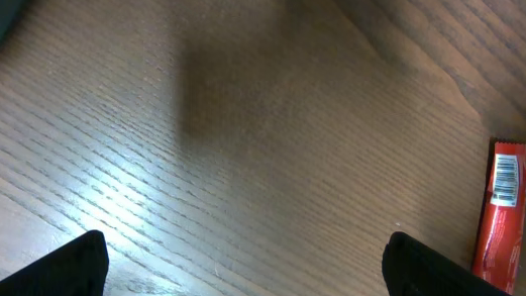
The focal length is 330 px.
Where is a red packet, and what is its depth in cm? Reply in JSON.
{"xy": [495, 266], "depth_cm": 21.6}
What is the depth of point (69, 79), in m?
0.178
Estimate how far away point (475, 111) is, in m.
0.210
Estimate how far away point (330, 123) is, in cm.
19.9
